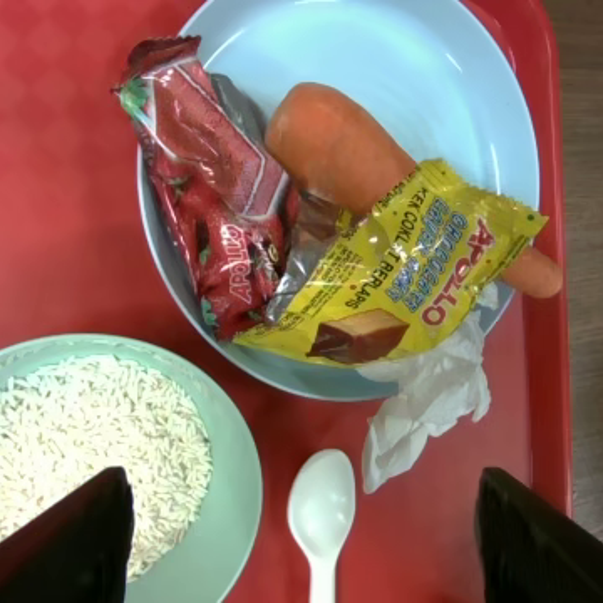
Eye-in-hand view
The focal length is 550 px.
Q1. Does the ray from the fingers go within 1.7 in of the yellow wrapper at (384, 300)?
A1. Yes.

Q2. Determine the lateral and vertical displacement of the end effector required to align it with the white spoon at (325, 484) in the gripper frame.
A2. Right by 0.3 in, down by 4.3 in.

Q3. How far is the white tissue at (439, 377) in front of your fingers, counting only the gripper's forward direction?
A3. About 4.2 in.

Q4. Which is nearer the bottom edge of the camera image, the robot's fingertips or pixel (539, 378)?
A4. The robot's fingertips.

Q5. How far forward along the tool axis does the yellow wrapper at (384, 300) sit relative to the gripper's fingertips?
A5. About 3.4 in.

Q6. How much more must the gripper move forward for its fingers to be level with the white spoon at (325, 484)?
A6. About 4.4 in.

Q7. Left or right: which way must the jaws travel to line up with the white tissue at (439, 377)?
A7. Right.

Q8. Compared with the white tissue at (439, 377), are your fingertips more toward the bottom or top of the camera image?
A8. Bottom.

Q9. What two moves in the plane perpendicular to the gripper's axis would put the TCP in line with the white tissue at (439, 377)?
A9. Right by 2.0 in, down by 1.8 in.

